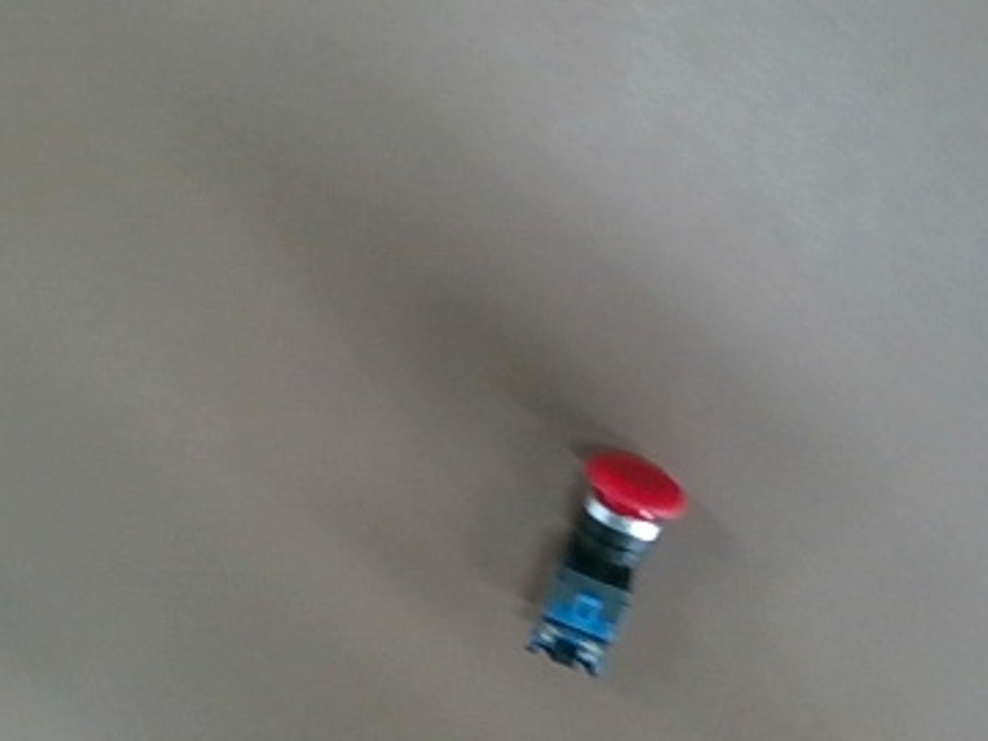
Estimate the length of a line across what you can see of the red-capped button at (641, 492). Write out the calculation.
Actual span ≈ 3.9 cm
Edge pixels: (587, 465), (683, 513)
Apparent span = √((683 - 587)² + (513 - 465)²) = 107 px
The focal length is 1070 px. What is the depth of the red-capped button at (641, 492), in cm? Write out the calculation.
Distance = focal length · actual span / apparent span = 1070 · 3.9 / 107 = 39.0 cm
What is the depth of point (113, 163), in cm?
41.1
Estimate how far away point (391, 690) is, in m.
0.45
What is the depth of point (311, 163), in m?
0.40
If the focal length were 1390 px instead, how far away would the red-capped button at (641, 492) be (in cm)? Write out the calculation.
Distance = focal length · actual span / apparent span = 1390 · 3.9 / 107 = 50.7 cm
